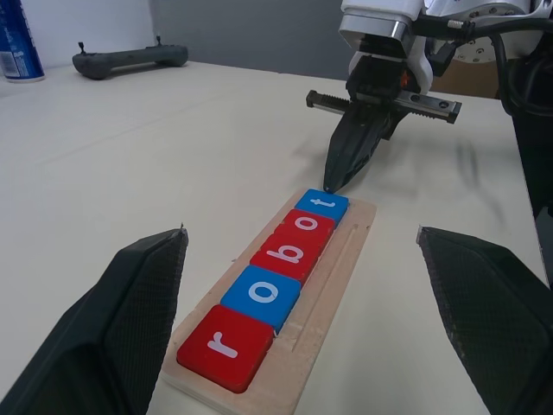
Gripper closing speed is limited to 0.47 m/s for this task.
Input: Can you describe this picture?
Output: A robot gripper reaches down to a wooden tray of red and blue letter tiles that spell "robot" on a pale table, with a blue can and a dark grey device behind.
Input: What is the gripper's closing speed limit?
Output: 0.47 m/s
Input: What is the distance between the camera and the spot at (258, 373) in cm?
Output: 13.6 centimeters.
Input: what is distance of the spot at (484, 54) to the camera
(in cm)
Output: 28.9 centimeters.
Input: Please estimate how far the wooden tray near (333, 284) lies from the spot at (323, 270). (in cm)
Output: 1.1 centimeters.
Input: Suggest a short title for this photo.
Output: Spelling with letter tiles
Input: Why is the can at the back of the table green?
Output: The can isn't green; it is blue.
